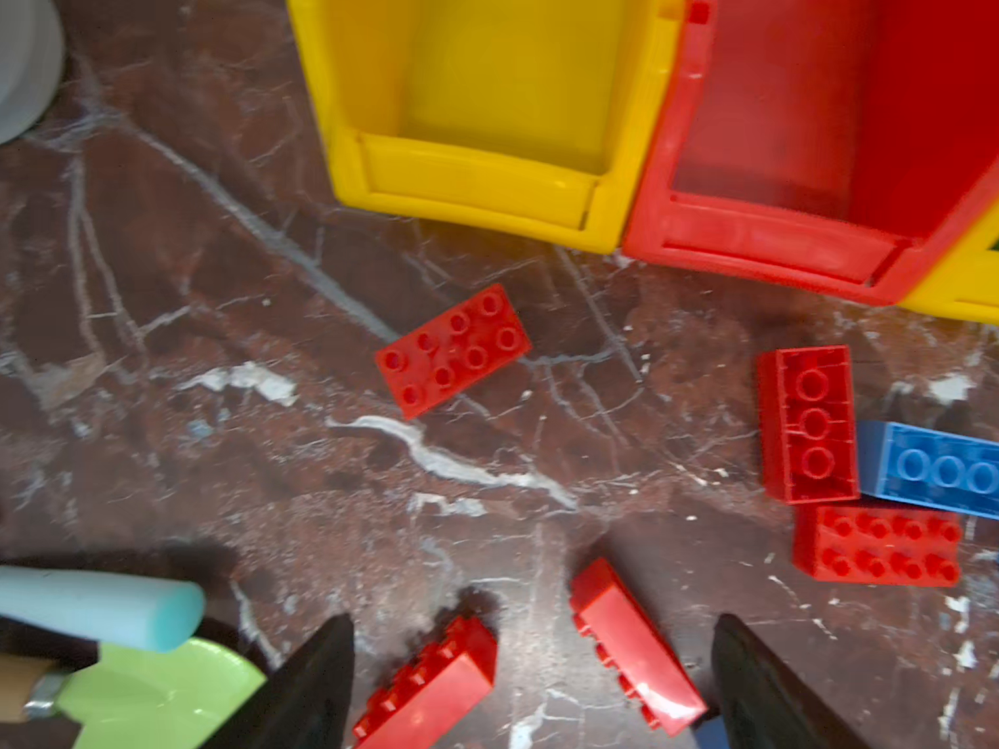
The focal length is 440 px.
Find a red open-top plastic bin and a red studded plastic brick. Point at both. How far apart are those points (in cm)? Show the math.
Red open-top plastic bin: at (770, 238), depth ≈ 17.6 cm
Red studded plastic brick: at (636, 644), depth ≈ 18.4 cm
Offset in the image plane ≈ 16.3 cm
Depth offset = 18.4 - 17.6 = 0.8 cm
Distance = √(offset in the image plane² + depth offset²) = √(16.3² + 0.8²) = 16.3 cm
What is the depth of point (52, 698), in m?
0.20
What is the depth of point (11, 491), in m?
0.21
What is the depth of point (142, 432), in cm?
21.3
